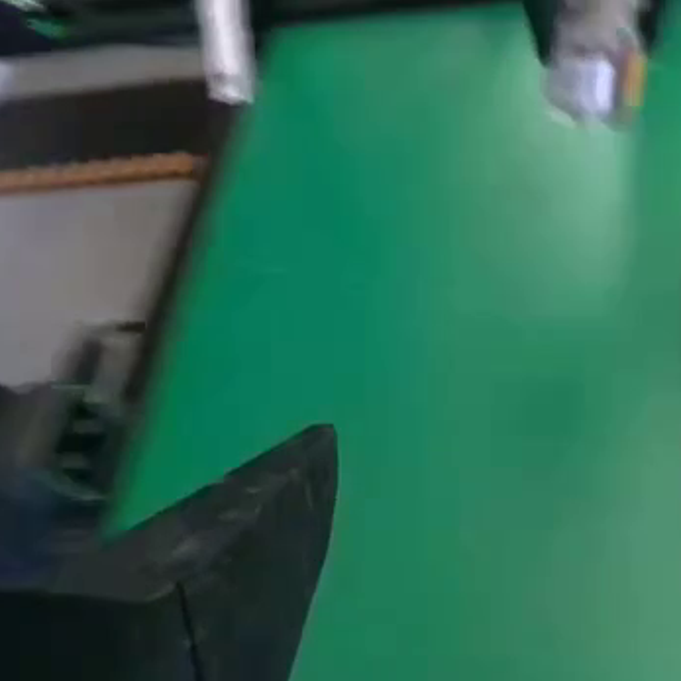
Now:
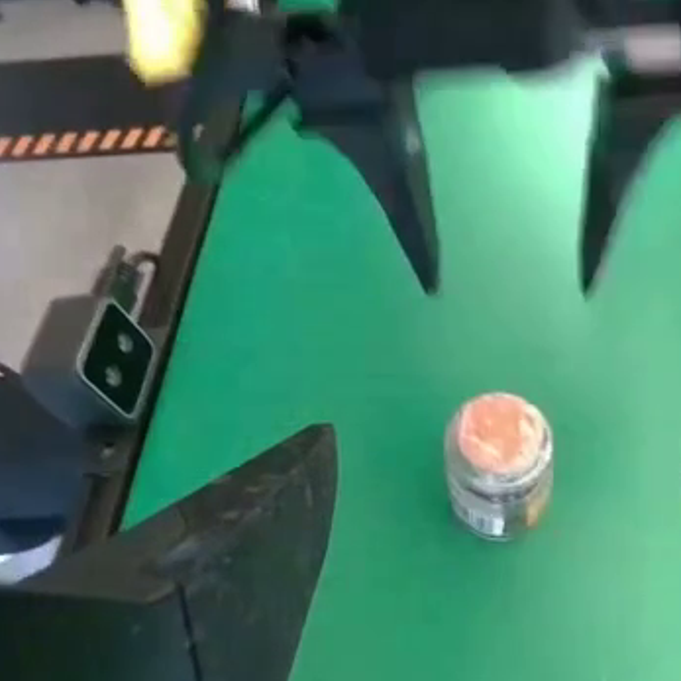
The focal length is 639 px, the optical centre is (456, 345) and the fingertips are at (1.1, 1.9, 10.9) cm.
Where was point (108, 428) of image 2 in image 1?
[73, 508]
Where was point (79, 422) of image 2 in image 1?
[40, 506]
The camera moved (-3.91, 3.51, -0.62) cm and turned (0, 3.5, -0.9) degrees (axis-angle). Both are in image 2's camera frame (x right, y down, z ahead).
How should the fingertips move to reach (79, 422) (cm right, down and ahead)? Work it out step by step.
Same point in image 1: (40, 506)
Lens distortion: small
Without the rotation = (40, 506) rotated by (0, -3.5, 0.9) degrees = (-21, 506)
Parallax in x = -21 - 79 = -100 px
Pixels from centre = -21 - 456 = -477 px
Depth = (focal length * move right - pixels from centre * move ahead) / parallax = (639 * (-3.91) - (-477) * (-0.62)) / (-100) = (-2498.49 - 295.74) / (-100) = -2794.23 / (-100) = 27.9 cm
Right of the camera ≈ -16.6 cm
Down from the camera ≈ 3.4 cm
Offset = (right, down, depth) - fingertips = (-16.6, 3.4, 27.9) - (1.1, 1.9, 10.9) = (-17.7, 1.5, 17.0) cm
Would the fingertips close on that exact spot? no
